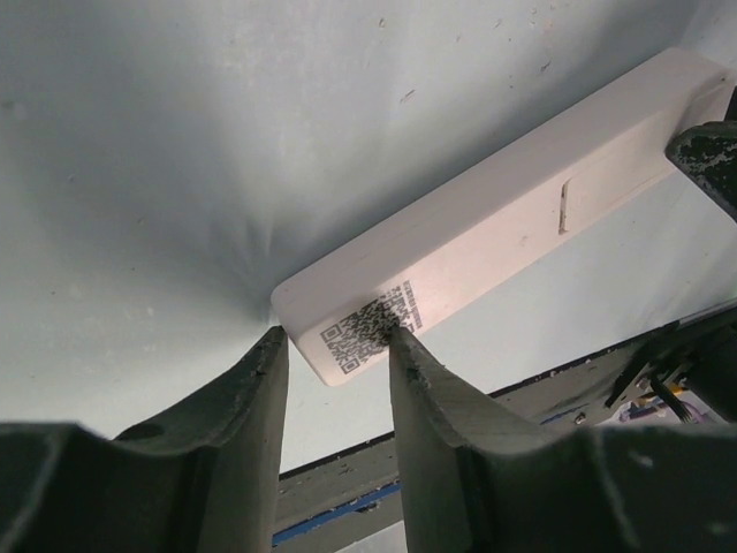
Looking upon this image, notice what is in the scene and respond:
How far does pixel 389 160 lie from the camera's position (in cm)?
13.3

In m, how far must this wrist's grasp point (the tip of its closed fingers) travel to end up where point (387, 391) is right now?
0.078

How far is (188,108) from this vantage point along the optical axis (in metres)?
0.098

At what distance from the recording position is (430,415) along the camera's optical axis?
0.275 ft

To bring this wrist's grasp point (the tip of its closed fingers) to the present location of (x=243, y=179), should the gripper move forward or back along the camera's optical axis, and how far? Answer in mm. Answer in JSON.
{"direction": "back", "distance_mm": 34}

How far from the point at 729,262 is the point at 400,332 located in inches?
12.03

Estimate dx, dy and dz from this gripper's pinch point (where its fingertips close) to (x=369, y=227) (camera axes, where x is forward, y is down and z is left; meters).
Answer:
(-0.003, -0.034, -0.009)

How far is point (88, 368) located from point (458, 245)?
105 millimetres

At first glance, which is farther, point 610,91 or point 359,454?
point 359,454

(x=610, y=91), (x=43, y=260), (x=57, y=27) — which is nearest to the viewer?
(x=57, y=27)

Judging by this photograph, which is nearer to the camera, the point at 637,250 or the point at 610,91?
the point at 610,91

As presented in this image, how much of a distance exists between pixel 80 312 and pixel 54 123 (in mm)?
48

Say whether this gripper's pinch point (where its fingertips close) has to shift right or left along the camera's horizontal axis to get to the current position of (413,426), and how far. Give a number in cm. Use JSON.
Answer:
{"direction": "right", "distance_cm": 1.8}

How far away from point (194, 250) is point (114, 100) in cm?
4.1

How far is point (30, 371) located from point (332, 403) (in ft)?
0.369

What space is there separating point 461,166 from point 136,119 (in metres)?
0.091

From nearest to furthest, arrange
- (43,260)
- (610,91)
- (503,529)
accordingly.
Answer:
1. (503,529)
2. (43,260)
3. (610,91)

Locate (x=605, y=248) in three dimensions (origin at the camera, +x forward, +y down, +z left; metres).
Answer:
(0.232, -0.013, -0.109)

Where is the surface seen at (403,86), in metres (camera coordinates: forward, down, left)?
(0.120, -0.046, -0.008)

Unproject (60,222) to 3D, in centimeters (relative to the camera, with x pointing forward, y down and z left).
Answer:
(10.0, -1.1, 6.4)

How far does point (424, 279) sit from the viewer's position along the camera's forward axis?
5.49 inches

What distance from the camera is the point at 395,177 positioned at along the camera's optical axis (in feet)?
0.454

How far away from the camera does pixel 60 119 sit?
0.288ft

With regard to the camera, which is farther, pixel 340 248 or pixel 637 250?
pixel 637 250

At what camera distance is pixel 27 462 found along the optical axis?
0.032 m

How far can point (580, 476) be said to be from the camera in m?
0.039

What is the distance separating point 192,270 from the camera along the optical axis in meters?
0.125
